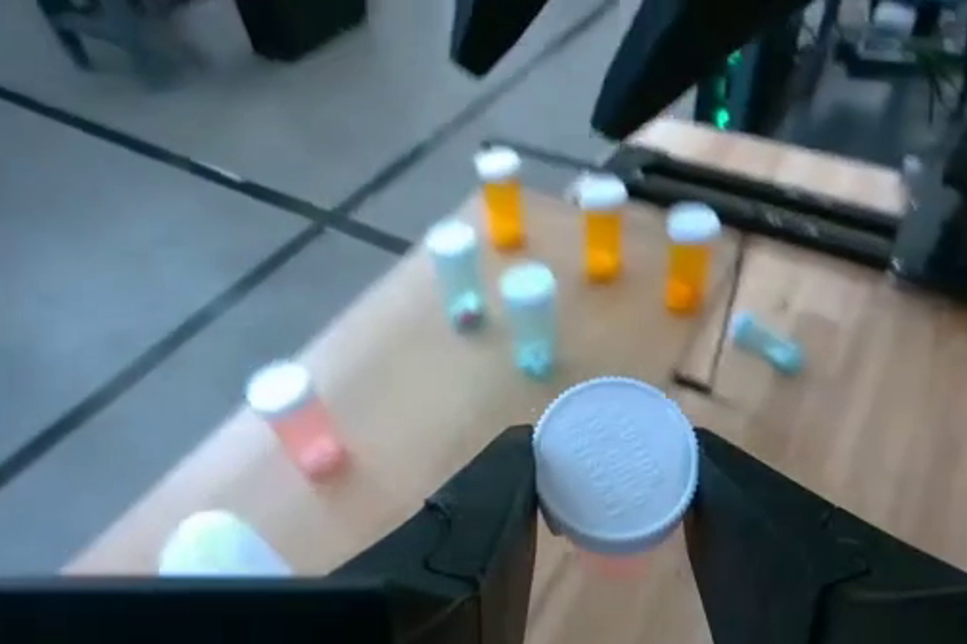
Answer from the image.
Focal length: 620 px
> Let's figure out how wide the pink bottle is.
a. 2.3 cm
b. 1.3 cm
a
> Give me the range from the camera to the white cap.
a. 5.4 cm
b. 1.7 cm
c. 3.1 cm
d. 9.5 cm
d
